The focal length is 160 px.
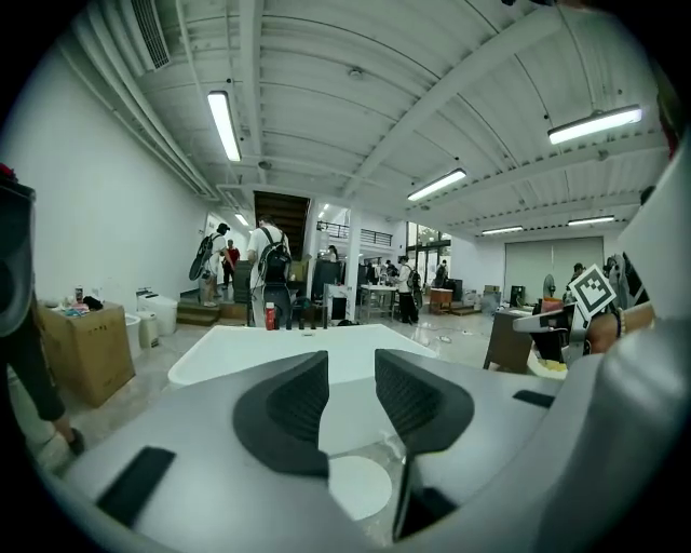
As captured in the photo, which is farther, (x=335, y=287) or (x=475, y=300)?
(x=475, y=300)

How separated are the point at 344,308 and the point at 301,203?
8.601 ft

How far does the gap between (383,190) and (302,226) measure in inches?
85.91

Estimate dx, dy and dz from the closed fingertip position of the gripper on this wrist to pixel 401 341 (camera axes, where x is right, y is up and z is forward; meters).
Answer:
(0.388, -0.459, 1.017)

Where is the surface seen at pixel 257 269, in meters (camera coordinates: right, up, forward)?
(-0.983, 0.039, 1.643)

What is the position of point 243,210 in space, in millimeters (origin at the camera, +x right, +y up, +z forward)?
(-2818, 1706, 3808)

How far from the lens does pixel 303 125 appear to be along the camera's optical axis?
159.3cm

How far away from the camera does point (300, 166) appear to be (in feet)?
8.25

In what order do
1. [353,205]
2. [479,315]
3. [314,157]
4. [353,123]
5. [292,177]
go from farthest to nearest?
[479,315]
[353,205]
[292,177]
[314,157]
[353,123]

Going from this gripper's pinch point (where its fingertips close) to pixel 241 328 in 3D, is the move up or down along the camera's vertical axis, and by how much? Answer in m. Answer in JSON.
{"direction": "down", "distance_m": 0.371}

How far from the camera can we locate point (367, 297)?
11.887ft

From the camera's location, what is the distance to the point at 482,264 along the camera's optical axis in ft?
16.33

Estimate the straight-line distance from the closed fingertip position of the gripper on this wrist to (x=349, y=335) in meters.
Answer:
1.19

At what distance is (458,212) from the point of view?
3.62 m

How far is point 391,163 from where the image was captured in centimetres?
228.3

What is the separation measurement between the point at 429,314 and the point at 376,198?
11.240ft

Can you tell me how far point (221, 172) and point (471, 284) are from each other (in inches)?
313.10

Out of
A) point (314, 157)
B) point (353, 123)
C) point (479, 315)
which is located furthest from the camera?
point (479, 315)

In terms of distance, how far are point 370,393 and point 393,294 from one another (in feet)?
10.52

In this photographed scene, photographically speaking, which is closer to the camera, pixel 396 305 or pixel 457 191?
pixel 457 191

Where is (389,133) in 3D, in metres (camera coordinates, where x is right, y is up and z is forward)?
(0.515, 1.743, 1.629)

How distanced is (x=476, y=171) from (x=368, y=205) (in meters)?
2.29

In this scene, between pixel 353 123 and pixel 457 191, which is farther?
pixel 457 191

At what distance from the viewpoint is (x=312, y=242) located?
3.39 m

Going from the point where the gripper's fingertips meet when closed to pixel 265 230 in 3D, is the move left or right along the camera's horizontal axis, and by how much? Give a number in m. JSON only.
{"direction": "left", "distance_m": 0.905}

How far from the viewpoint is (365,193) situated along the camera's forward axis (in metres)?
3.44

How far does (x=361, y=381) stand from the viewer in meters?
0.67
